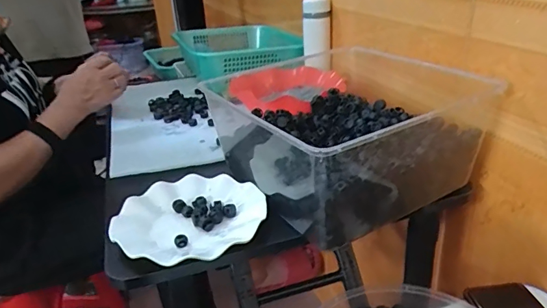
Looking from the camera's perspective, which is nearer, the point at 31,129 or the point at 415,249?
the point at 415,249

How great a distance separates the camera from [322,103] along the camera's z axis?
73.2cm

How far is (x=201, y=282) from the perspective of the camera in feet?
3.69

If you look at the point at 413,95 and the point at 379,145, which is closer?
the point at 379,145

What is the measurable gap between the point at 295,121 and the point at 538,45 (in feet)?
1.12

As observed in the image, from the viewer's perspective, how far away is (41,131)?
30.55 inches

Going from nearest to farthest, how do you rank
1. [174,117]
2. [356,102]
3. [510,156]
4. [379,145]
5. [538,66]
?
1. [538,66]
2. [510,156]
3. [379,145]
4. [356,102]
5. [174,117]

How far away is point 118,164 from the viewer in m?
0.71

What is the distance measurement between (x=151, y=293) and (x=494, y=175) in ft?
4.59

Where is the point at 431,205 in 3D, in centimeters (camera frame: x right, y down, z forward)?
(22.0, 7.2, 61.5)

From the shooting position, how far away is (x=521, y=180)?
562 millimetres

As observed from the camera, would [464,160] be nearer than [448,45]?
Yes

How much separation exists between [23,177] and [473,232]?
758mm

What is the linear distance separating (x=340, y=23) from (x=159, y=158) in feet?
1.67

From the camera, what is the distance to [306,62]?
0.95 metres

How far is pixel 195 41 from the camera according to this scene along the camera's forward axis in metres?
1.32

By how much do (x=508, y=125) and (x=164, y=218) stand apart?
18.31 inches

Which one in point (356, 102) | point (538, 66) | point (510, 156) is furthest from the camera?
point (356, 102)

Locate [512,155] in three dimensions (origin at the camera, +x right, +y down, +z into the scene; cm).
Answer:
(30.8, 0.2, 57.0)

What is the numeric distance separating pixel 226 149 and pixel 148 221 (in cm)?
18.3

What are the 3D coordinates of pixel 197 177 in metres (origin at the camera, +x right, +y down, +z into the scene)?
(-0.110, 0.034, 0.642)

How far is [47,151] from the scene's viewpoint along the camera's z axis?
78.5 cm

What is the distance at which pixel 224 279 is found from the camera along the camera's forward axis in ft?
4.12
